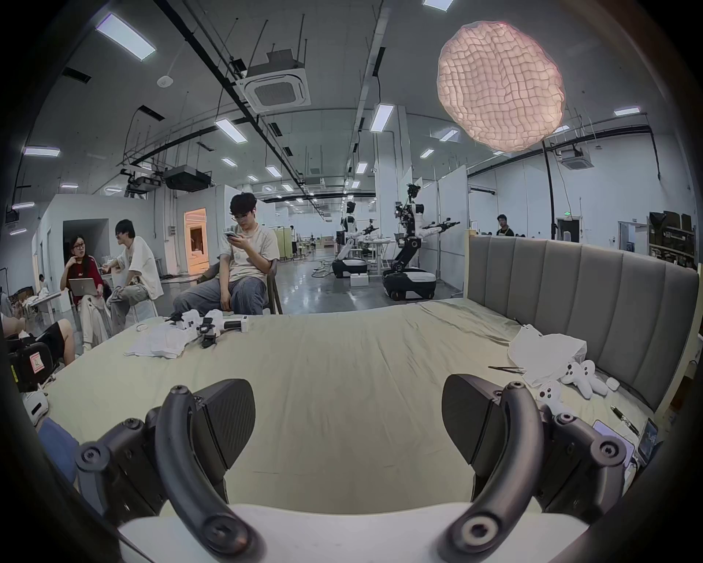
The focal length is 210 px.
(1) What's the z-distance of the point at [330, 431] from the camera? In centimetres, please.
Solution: About 34.0 cm.
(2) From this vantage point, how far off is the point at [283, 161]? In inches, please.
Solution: About 238.1 in.
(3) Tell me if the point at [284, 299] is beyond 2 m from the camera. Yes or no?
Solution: Yes.
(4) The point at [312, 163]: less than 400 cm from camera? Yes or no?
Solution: No.
